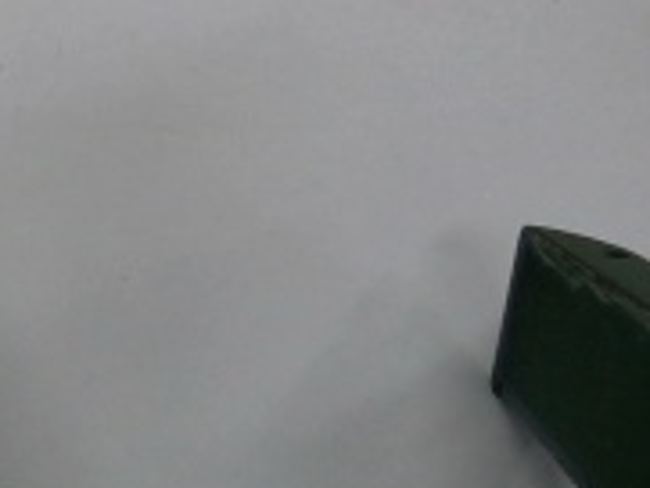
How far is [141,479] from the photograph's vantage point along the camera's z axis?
9.6 centimetres

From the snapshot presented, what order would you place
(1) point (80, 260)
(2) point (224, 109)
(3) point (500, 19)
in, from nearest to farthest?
(1) point (80, 260) → (2) point (224, 109) → (3) point (500, 19)

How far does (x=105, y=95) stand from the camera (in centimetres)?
12.6

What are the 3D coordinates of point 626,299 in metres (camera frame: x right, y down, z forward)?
(0.029, 0.006, 0.085)

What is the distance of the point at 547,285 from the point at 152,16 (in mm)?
83

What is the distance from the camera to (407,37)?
14.6 centimetres

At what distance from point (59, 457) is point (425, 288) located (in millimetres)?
58

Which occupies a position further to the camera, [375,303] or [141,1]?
[141,1]

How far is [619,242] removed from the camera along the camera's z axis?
0.132 metres

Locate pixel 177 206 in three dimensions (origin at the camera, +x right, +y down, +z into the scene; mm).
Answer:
(-23, -6, 118)

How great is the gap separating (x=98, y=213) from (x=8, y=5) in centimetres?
4.7

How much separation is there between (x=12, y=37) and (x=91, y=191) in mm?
36

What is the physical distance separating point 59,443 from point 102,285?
2.4 cm

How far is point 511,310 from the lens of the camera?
0.331 ft

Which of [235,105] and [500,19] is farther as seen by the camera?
[500,19]

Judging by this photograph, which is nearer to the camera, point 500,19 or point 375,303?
point 375,303

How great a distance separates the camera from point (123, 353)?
104 mm

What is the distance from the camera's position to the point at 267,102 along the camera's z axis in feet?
0.434

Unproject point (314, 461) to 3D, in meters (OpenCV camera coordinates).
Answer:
(-0.002, 0.028, 0.102)

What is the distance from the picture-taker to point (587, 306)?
0.290ft

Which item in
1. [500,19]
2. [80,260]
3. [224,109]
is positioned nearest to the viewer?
[80,260]

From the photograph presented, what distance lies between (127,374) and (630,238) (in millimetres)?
80

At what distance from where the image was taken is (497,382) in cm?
11.2
